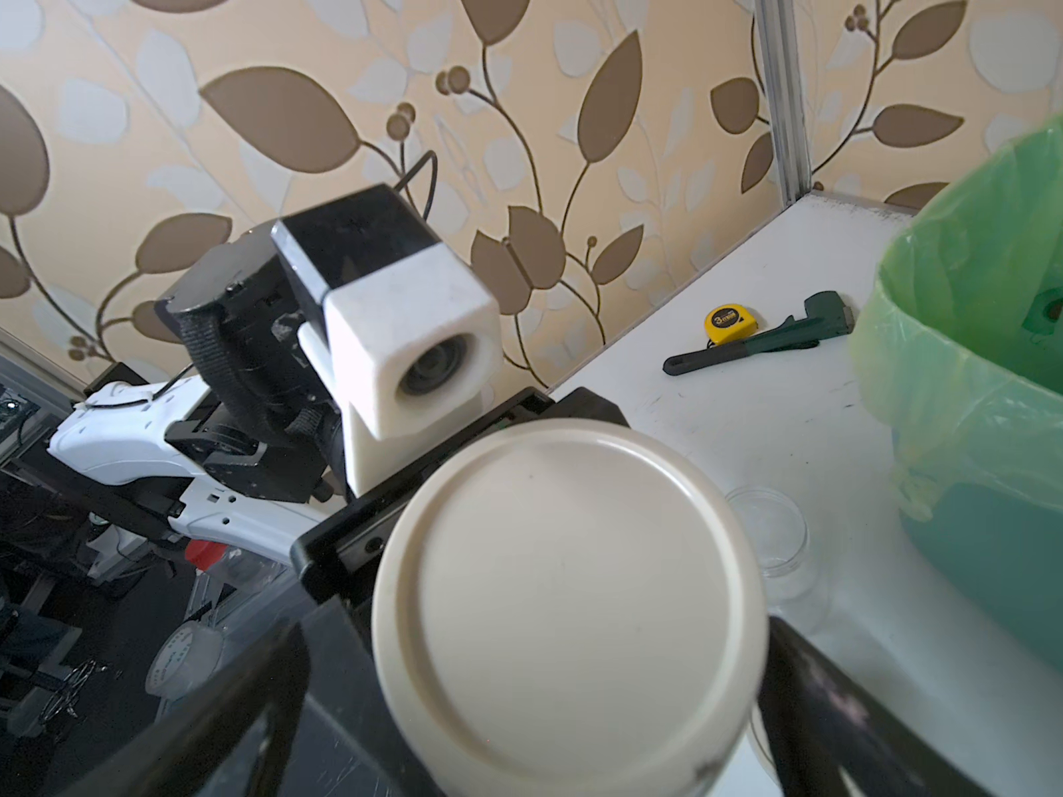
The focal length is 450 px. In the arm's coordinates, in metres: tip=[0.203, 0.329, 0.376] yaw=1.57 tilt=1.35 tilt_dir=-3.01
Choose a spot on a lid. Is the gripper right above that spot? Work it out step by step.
Lid: pixel (563, 606)
Where the gripper would land: (525, 645)
Error right in the image ~ 0.011 m
Error up in the image ~ 0.005 m
Image right, in the arm's axes = (cos(yaw), sin(yaw)) = (cos(1.57), sin(1.57)) = (0.001, 1.000)
Image up, in the arm's axes = (-sin(yaw), cos(yaw)) = (-1.000, 0.001)
Move = error right * image right + error up * image up = 0.011 * (0.001, 1.000) + 0.005 * (-1.000, 0.001) = (-0.005, 0.011) m
Goal = tip + move = (0.203, 0.329) + (-0.005, 0.011) = (0.198, 0.340) m
Length of the move = sqrt((-0.005)**2 + 0.011**2) = 0.012 m
Lined up (within 0.02 m)? 0.012 < 0.02, so yes
